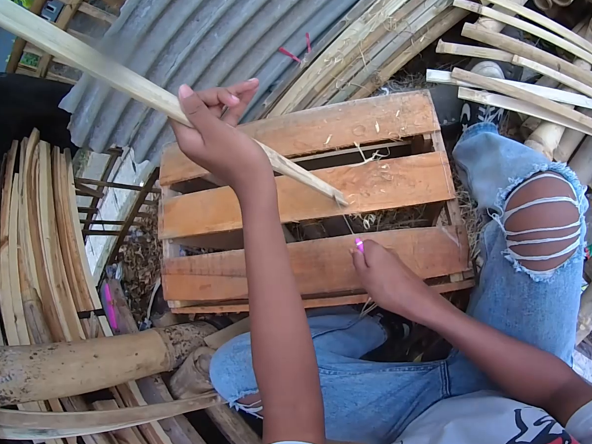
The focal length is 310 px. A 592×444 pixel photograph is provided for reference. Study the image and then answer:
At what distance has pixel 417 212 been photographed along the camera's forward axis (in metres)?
0.788

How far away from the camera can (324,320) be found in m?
0.630

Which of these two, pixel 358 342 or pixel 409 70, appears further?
pixel 409 70

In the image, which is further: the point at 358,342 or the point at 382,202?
the point at 358,342

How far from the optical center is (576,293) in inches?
9.48

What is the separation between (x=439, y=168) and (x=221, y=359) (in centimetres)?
47.9

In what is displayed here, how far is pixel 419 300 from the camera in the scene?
0.328 meters

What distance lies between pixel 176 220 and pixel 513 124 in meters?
0.863

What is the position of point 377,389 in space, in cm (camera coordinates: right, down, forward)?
(12.1, 28.2, 43.7)

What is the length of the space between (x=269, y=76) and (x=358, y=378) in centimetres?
87.8

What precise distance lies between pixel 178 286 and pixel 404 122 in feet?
1.752

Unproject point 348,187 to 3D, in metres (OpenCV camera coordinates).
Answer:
(0.089, -0.058, 0.506)

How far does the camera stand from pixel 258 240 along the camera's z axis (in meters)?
0.295

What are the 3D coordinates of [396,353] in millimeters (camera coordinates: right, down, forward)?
(284, 402, 815)

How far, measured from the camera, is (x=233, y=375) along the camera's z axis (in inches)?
16.71

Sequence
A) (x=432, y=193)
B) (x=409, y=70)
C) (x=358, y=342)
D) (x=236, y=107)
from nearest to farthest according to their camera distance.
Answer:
(x=236, y=107), (x=432, y=193), (x=358, y=342), (x=409, y=70)

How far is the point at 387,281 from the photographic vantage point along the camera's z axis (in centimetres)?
34.9

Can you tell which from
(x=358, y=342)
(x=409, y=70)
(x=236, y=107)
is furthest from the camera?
(x=409, y=70)

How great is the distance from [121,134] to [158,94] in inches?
28.92

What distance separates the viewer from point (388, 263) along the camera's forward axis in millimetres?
368

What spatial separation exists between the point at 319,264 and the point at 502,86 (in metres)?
0.470

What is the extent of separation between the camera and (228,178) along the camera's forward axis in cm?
28.5

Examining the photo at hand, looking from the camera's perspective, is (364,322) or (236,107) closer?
(236,107)
